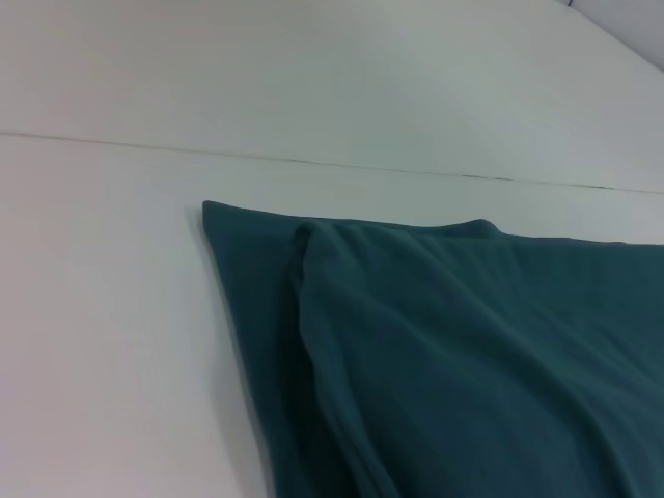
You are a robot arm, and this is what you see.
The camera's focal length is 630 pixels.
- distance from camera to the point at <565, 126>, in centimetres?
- Approx. 63.6 centimetres.
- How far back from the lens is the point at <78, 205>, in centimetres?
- Approx. 30.2 centimetres.
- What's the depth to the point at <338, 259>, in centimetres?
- Approx. 32.5 centimetres.
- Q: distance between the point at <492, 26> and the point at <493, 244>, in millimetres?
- Approx. 551 millimetres.
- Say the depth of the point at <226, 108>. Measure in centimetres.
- Approx. 42.7 centimetres.
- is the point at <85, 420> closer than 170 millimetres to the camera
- No.
